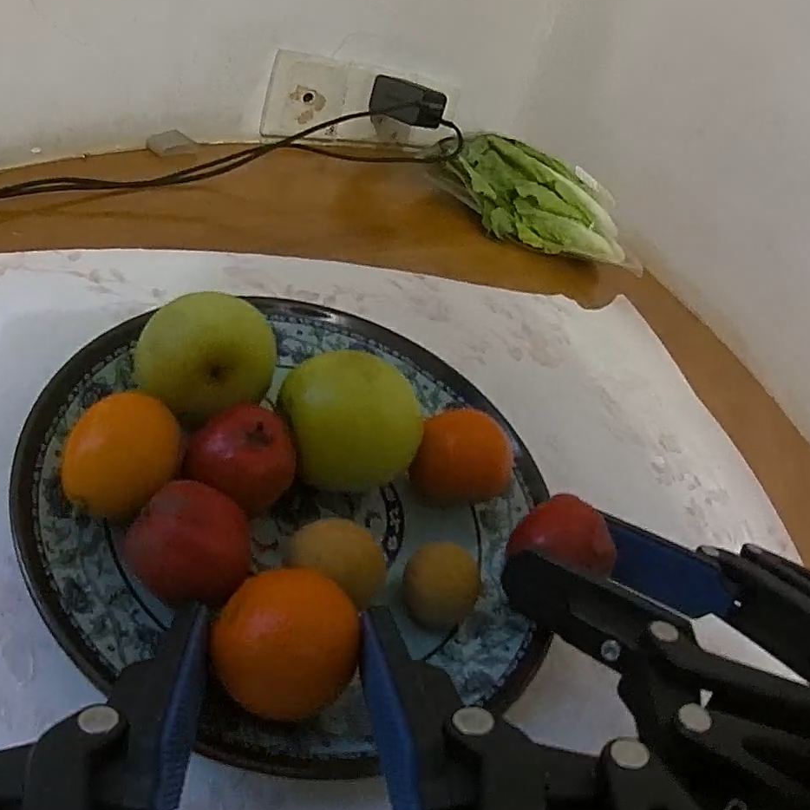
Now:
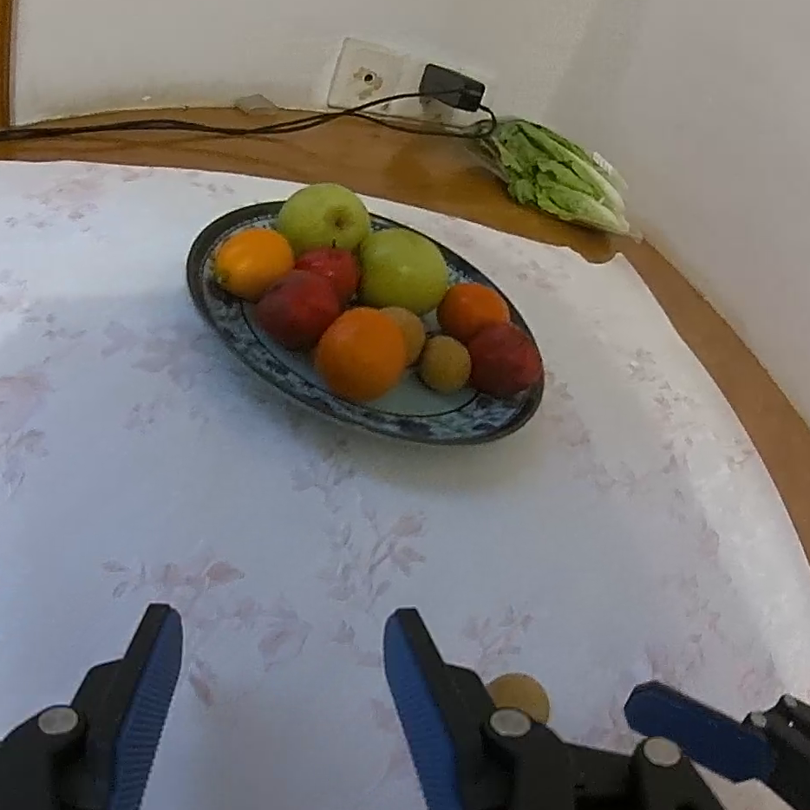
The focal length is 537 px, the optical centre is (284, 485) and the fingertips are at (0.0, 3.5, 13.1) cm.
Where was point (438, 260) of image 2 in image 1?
[403, 390]
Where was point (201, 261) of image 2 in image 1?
[46, 447]
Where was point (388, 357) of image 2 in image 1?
[330, 638]
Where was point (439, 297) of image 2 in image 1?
[411, 453]
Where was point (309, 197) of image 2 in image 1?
[174, 330]
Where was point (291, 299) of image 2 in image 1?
[167, 542]
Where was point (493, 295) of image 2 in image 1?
[486, 422]
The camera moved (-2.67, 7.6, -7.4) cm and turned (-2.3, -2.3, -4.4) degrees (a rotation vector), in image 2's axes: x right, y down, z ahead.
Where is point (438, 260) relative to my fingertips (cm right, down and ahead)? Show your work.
Match in image 1: (403, 390)
Lens distortion: too large to triangulate
Estimated depth ≈ 22.2 cm
Right of the camera ≈ 7.0 cm
Down from the camera ≈ -10.2 cm
From the fingertips = (right, down, depth) - fingertips = (7.0, -10.2, 22.2) - (0.0, 3.5, 13.1) = (7.0, -13.7, 9.1) cm
Between the fingers? no
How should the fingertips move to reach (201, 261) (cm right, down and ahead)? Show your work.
Match in image 1: (46, 447)
Lens distortion: too large to triangulate
Estimated depth ≈ 22.2 cm
Right of the camera ≈ -3.7 cm
Down from the camera ≈ -10.0 cm
From the fingertips = (right, down, depth) - fingertips = (-3.7, -10.0, 22.2) - (0.0, 3.5, 13.1) = (-3.7, -13.5, 9.1) cm
Between the fingers? no
